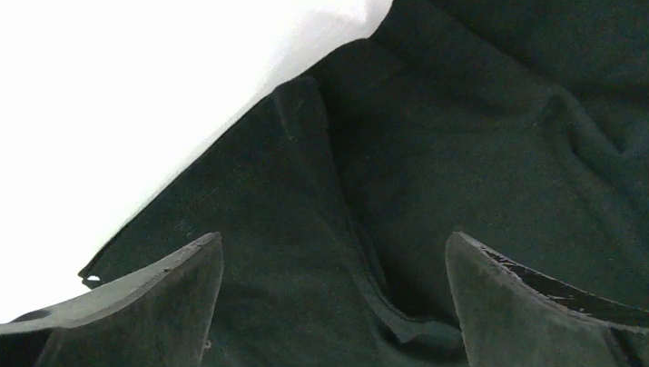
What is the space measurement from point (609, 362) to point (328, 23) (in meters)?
0.17

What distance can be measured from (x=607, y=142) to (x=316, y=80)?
0.498 feet

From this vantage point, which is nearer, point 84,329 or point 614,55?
point 84,329

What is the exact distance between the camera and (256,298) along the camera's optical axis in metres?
0.20

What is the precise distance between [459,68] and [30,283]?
234mm

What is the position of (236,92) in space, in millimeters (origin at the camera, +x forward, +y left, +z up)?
(186, 41, 43)

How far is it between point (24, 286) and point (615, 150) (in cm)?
30.8

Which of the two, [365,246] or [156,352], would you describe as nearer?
[156,352]

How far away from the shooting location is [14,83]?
0.592 feet

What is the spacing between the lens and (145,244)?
19.5cm

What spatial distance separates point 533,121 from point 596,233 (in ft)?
0.25

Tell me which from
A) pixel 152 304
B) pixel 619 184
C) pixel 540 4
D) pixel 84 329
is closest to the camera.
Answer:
pixel 84 329

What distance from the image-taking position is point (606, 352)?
5.9 cm

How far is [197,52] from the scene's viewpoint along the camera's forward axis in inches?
7.15

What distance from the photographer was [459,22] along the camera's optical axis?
17.7 centimetres

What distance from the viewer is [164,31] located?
18.0 cm

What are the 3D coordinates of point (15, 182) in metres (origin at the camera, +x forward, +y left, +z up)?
(0.188, 0.145, 0.001)

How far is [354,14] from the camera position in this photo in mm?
182

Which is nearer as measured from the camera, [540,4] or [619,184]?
[540,4]

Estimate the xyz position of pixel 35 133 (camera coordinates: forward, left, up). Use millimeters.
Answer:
(184, 133, 23)

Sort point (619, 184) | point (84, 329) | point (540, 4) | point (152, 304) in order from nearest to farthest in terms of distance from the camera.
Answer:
point (84, 329), point (152, 304), point (540, 4), point (619, 184)

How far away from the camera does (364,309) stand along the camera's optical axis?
0.20 m
